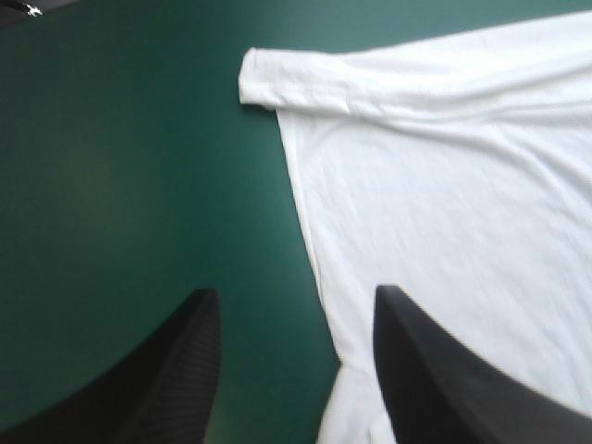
Input: What's the depth of the cover at pixel x=425, y=194 in this frame (cm)?
Output: 39
Input: What's the depth of the spot at pixel x=425, y=342 in this frame (cm)?
Output: 9
Input: Of the spot at pixel x=152, y=352 and the spot at pixel x=330, y=311, which sits deeper in the scene?
Output: spot at pixel x=330, y=311
Input: How far into the scene is the spot at pixel x=294, y=234, counting from the camera (cm)?
Output: 39
Input: depth from camera for the spot at pixel x=106, y=403
Answer in cm.
Output: 7
